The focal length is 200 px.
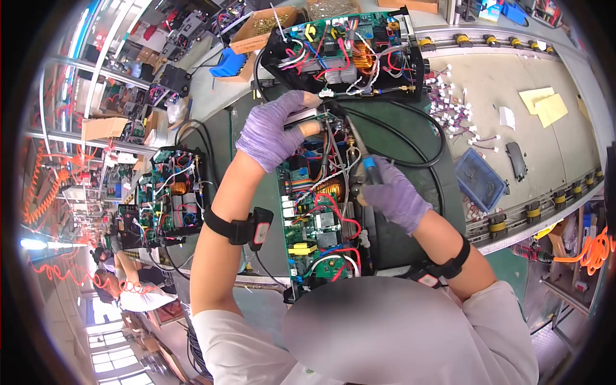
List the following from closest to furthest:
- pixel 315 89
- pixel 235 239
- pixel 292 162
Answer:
pixel 235 239
pixel 292 162
pixel 315 89

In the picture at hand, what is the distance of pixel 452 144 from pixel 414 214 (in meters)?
0.354

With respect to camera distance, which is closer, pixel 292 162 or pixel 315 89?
pixel 292 162

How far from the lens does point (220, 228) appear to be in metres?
0.241

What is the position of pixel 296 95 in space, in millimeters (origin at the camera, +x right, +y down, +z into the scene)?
(-28, -119, 221)

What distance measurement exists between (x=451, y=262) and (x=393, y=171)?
0.169 meters

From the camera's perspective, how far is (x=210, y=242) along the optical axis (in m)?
0.235

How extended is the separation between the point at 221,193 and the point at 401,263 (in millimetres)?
383

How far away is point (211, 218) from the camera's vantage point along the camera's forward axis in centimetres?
24.2

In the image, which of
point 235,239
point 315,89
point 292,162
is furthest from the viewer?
point 315,89

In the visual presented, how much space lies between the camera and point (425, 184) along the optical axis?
388 millimetres

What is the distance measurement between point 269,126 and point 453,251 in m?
0.303

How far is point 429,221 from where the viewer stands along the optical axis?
240 millimetres

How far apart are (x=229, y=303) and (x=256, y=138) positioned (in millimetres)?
252

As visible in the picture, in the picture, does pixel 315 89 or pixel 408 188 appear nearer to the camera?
pixel 408 188

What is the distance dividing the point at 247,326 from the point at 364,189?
0.269 metres

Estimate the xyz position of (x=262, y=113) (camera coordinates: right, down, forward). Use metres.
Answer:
(-0.067, -0.093, 0.213)

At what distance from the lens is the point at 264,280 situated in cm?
52.7

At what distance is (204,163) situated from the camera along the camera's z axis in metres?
0.646

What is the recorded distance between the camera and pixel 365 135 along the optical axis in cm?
43.3

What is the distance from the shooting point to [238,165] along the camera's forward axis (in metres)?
0.247

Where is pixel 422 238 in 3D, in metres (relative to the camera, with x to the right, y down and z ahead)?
(0.152, 0.068, 0.257)
